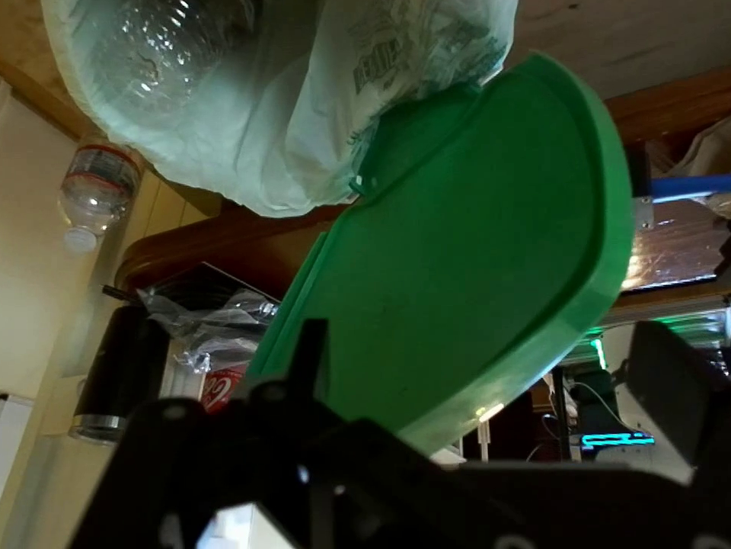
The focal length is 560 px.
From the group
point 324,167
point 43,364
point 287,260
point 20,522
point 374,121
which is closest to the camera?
point 374,121

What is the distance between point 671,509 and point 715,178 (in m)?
0.411

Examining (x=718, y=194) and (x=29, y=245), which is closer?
(x=718, y=194)

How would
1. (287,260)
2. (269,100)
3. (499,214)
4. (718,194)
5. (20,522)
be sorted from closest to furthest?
(499,214)
(269,100)
(718,194)
(287,260)
(20,522)

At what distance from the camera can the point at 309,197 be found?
1.275ft

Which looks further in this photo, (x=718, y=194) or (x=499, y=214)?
(x=718, y=194)

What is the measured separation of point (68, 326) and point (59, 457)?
0.213 metres

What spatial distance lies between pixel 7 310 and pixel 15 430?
38.1 cm

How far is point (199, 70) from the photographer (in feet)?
1.167

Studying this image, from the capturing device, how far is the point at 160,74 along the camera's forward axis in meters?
0.342

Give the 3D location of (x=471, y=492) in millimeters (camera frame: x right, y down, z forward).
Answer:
(15, 30, 78)

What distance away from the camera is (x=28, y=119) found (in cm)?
197.8

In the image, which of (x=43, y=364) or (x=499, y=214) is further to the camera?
(x=43, y=364)

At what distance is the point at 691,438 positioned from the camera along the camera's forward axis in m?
0.128

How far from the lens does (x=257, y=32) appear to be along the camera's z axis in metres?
0.419

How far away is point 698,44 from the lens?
1.746 ft

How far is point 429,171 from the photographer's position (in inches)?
11.67

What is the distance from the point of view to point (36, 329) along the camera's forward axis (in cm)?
188.8

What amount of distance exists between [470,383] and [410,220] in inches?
4.88

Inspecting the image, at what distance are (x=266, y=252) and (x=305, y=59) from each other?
265 millimetres

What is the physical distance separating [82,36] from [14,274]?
71.87 inches

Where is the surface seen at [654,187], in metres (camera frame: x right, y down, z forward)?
(0.220, -0.066, 0.423)

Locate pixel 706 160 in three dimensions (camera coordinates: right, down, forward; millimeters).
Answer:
(258, -86, 421)
